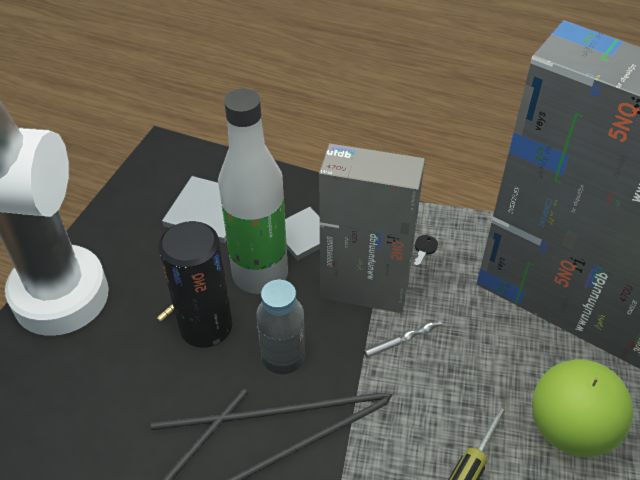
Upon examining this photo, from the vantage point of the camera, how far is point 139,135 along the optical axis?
7.256ft

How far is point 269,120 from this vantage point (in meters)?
2.25

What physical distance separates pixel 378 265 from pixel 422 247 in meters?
0.12

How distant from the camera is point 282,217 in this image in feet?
2.42

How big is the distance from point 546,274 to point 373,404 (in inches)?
8.10

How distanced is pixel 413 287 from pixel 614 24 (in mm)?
2124

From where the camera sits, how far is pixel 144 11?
2.63 metres

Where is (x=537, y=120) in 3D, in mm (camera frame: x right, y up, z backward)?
(176, 97, -619)

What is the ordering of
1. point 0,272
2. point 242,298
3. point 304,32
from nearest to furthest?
point 242,298, point 0,272, point 304,32

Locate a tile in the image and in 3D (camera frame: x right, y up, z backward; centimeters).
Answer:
(303,233), at (-1.8, 0.7, -83.8)

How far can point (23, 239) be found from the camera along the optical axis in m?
0.68

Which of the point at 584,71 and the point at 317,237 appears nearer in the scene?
the point at 584,71

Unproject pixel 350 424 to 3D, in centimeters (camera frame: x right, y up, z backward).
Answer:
(2.8, -16.9, -69.8)

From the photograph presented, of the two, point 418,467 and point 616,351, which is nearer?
point 418,467

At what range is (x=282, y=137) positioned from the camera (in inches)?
86.72

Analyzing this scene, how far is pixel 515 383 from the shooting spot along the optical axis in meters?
0.72

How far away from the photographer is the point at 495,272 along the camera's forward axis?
0.77 meters

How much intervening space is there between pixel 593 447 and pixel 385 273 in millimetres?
238
